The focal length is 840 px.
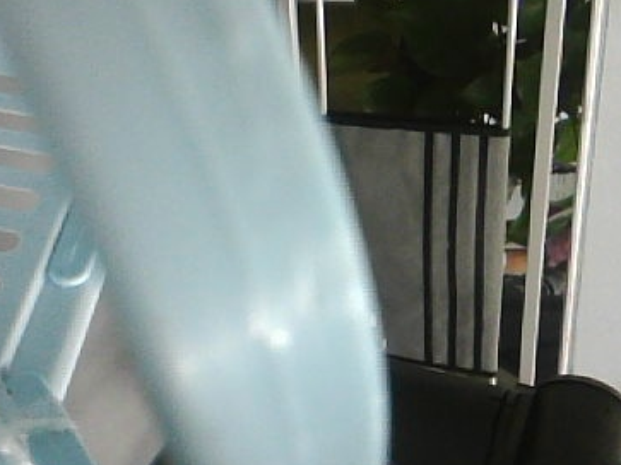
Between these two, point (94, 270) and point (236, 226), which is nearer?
point (236, 226)

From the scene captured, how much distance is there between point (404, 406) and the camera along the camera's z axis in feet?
1.499

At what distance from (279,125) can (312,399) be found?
23 mm

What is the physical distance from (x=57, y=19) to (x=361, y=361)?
1.41 inches

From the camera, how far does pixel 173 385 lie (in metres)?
0.060

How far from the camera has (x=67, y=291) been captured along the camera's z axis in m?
0.268

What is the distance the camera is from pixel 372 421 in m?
0.076

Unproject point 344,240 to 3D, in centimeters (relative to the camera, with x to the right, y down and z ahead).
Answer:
(0.3, 0.1, 6.5)

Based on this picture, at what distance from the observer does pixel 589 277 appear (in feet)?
3.853

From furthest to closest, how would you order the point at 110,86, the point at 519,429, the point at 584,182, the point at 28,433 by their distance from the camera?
the point at 584,182
the point at 519,429
the point at 28,433
the point at 110,86

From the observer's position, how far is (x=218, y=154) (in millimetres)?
62

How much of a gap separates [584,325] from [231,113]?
1.210 m

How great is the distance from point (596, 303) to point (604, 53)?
33.7 cm

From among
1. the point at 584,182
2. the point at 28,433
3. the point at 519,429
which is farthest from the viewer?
the point at 584,182

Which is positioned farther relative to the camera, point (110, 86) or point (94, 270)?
point (94, 270)

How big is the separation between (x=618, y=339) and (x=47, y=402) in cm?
107.8

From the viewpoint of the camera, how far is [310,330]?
66mm

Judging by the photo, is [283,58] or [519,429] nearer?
[283,58]

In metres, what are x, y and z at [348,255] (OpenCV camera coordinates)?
(0.003, 0.002, 0.065)

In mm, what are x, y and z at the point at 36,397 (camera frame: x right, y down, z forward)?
(-77, 47, 236)

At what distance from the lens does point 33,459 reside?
21.9cm

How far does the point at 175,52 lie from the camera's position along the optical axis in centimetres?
6.0

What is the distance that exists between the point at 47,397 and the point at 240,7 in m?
0.197
